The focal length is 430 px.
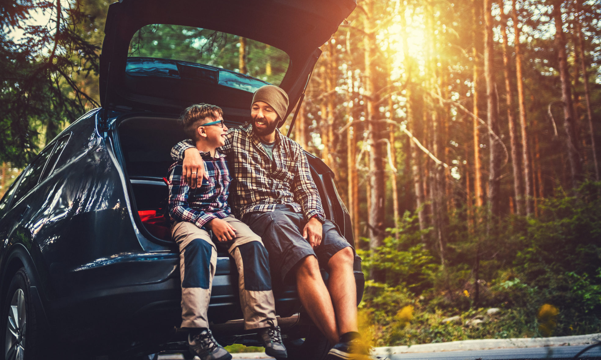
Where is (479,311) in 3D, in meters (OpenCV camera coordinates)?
(2.95, 2.16, 7.13)

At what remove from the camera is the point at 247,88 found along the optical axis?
3.52m

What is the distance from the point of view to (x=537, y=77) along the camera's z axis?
66.9 feet

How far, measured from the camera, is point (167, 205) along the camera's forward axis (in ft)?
8.89

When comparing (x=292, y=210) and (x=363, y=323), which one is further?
(x=292, y=210)

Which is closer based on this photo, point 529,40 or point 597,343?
point 597,343

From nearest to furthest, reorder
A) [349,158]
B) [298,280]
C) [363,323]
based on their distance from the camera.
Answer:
1. [363,323]
2. [298,280]
3. [349,158]

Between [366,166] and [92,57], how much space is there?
52.1 feet

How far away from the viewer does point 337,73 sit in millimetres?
16729

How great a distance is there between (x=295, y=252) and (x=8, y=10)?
17.1 feet

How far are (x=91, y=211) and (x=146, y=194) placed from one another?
1389 millimetres

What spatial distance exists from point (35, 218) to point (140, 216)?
0.56 m

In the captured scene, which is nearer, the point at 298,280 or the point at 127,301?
the point at 127,301

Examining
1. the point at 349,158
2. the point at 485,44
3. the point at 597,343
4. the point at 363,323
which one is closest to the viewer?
the point at 597,343

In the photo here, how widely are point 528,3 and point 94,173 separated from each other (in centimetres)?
1883

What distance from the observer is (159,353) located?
341 centimetres

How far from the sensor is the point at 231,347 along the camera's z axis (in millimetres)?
7102

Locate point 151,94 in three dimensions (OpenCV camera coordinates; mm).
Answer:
(-1117, -640, 3248)

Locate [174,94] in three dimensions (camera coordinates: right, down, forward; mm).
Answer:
(-977, -660, 3374)

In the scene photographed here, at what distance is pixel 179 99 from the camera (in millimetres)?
3417

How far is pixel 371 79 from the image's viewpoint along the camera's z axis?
32.1 feet

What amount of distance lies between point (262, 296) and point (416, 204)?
780 inches

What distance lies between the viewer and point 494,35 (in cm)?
1536
